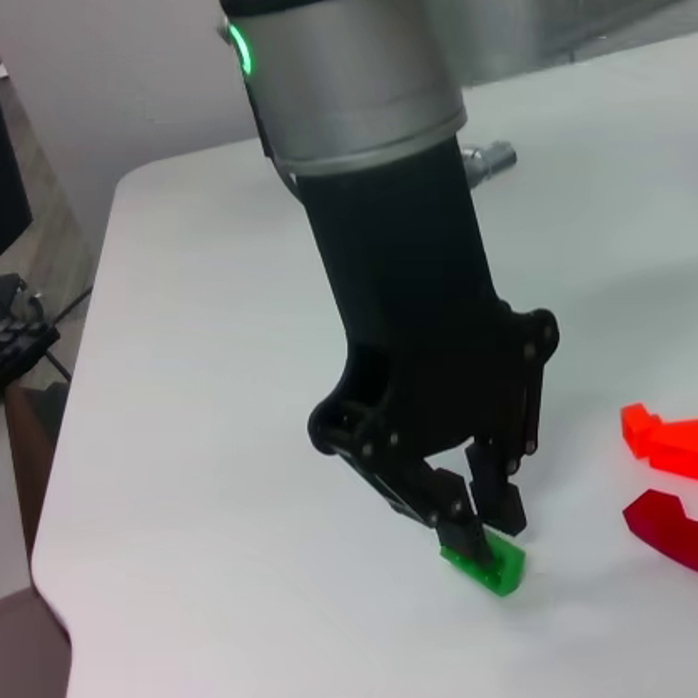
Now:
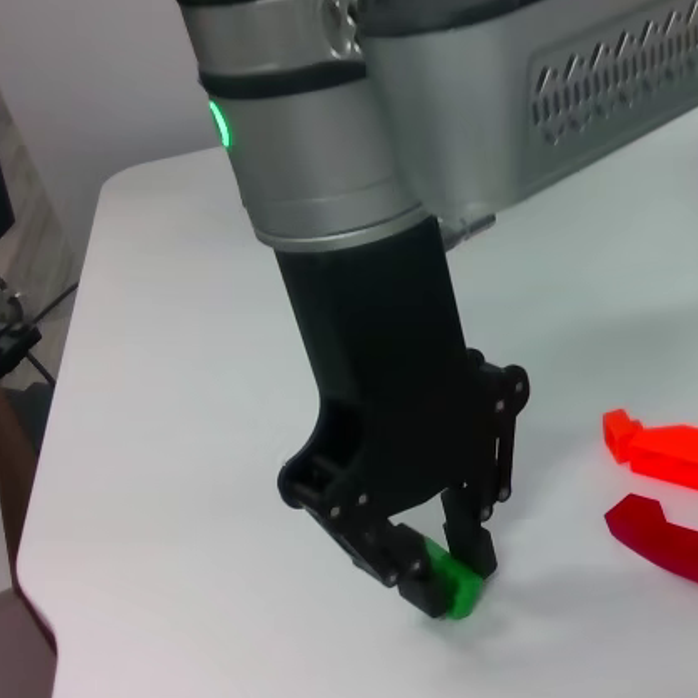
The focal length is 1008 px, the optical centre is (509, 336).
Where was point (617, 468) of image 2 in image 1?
[635, 463]
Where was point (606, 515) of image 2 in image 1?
[625, 511]
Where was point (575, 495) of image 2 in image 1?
[592, 491]
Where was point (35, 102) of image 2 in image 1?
[50, 101]
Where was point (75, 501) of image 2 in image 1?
[90, 499]
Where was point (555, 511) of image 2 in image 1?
[572, 508]
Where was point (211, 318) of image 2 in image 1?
[225, 315]
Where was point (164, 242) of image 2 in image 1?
[179, 240]
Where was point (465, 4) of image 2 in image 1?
moved
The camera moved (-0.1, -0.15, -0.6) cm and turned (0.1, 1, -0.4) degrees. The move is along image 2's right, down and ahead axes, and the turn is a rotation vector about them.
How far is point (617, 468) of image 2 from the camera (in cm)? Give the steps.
Same point in image 1: (635, 463)
Lens distortion: small
Without the rotation = (635, 463) rotated by (-0.1, -1, 0.4) degrees = (616, 465)
Disparity in y = 465 - 468 = -3 px, too small to triangulate
Depth ≈ 41.1 cm
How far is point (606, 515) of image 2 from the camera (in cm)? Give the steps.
Same point in image 1: (625, 511)
Lens distortion: small
Without the rotation = (625, 511) rotated by (-0.1, -1, 0.4) degrees = (606, 513)
Disparity in y = 513 - 515 = -2 px, too small to triangulate
Depth ≈ 37.9 cm
